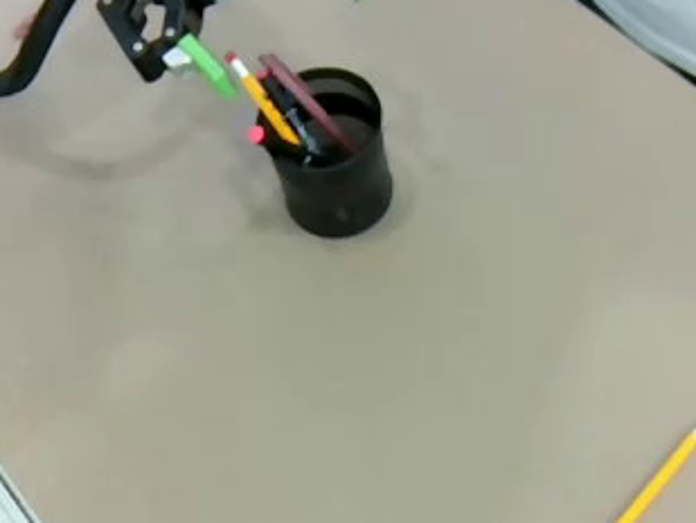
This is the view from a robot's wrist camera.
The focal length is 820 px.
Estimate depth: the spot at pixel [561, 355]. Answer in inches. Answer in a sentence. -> Seen from the camera, the spot at pixel [561, 355] lies at a depth of 21.5 in.
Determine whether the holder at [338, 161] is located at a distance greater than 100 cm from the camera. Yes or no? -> no
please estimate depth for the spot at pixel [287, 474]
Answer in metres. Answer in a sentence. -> The spot at pixel [287, 474] lies at roughly 0.534 m from the camera.
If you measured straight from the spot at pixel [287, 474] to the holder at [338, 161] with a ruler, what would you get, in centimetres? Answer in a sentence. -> The segment joining the spot at pixel [287, 474] and the holder at [338, 161] has a length of 21.8 cm.
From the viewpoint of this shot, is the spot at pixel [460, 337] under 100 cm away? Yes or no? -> yes
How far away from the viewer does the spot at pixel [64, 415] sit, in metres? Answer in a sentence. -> In camera coordinates, the spot at pixel [64, 415] has a depth of 0.570 m.
